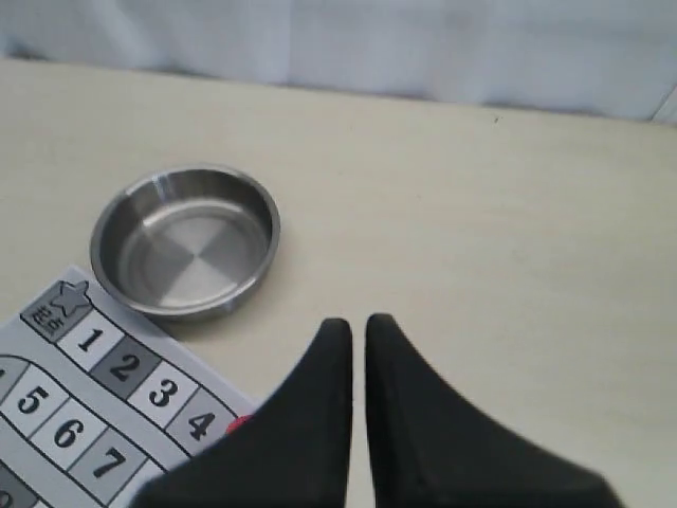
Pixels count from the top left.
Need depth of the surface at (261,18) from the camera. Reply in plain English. That's 25.3 inches.
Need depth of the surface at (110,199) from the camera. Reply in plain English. That's 23.1 inches.
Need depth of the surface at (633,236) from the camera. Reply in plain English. That's 22.5 inches.
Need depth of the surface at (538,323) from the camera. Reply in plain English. That's 19.9 inches.
